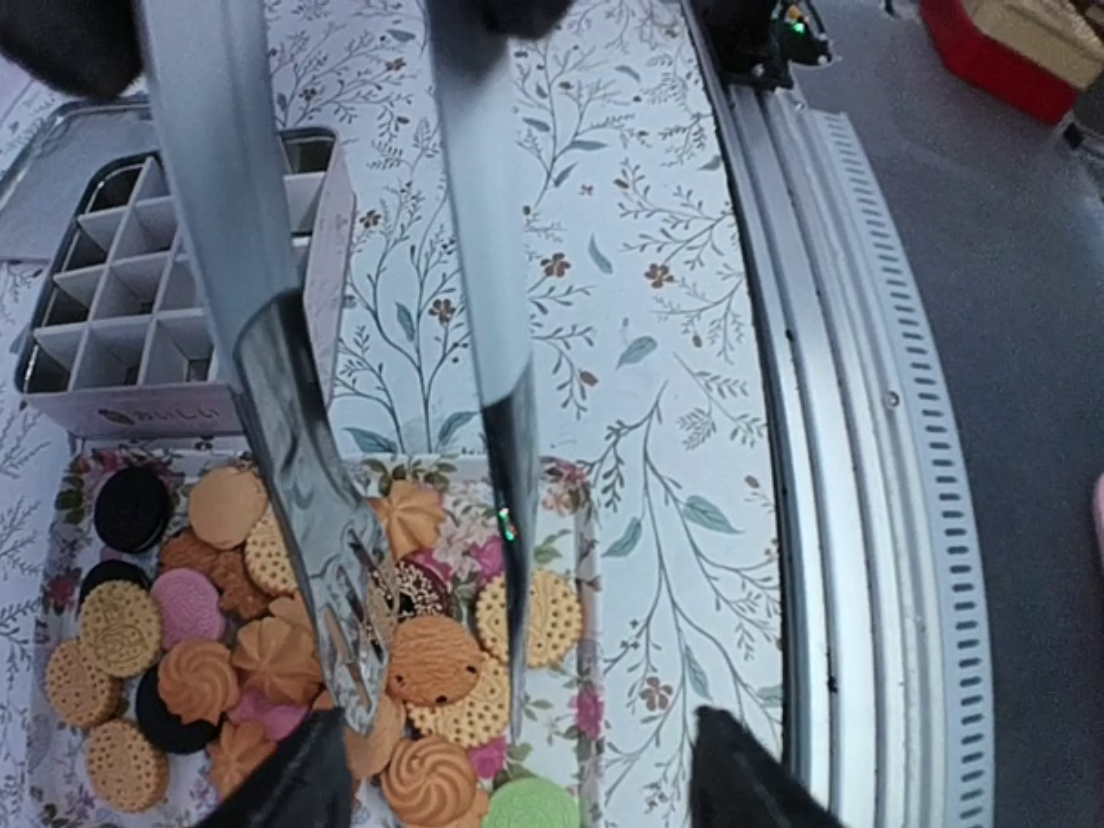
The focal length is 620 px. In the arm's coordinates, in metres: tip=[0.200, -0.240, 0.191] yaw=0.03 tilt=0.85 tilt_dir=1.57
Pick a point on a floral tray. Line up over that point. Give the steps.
Floral tray: at (561, 749)
Going straight down, the gripper lands at: (506, 704)
Error right in the image ≈ 0.025 m
Error up in the image ≈ -0.022 m
Image right, in the arm's axes = (cos(yaw), sin(yaw)) = (cos(0.03), sin(0.03)) = (1.000, 0.030)
Image up, in the arm's axes = (-sin(yaw), cos(yaw)) = (-0.030, 1.000)
Move = error right × image right + error up × image up = 0.025 × (1.000, 0.030) + (-0.022) × (-0.030, 1.000) = (0.026, -0.021) m
Target = tip + move = (0.200, -0.240) + (0.026, -0.021) = (0.226, -0.261) m
Length of the move = √(0.026² + (-0.021)²) = 0.033 m
Lined up before moving (within 0.02 m)? 0.033 ≥ 0.02, so no
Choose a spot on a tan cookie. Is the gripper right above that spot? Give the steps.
Tan cookie: at (120, 630)
Going straight down, the gripper lands at: (506, 704)
Error right in the image ≈ -0.187 m
Error up in the image ≈ 0.018 m
Image right, in the arm's axes = (cos(yaw), sin(yaw)) = (cos(0.03), sin(0.03)) = (1.000, 0.030)
Image up, in the arm's axes = (-sin(yaw), cos(yaw)) = (-0.030, 1.000)
Move = error right × image right + error up × image up = -0.187 × (1.000, 0.030) + 0.018 × (-0.030, 1.000) = (-0.188, 0.012) m
Target = tip + move = (0.200, -0.240) + (-0.188, 0.012) = (0.012, -0.228) m
Length of the move = √((-0.188)² + 0.012²) = 0.188 m
Lined up (within 0.02 m)? 0.188 ≥ 0.02, so no
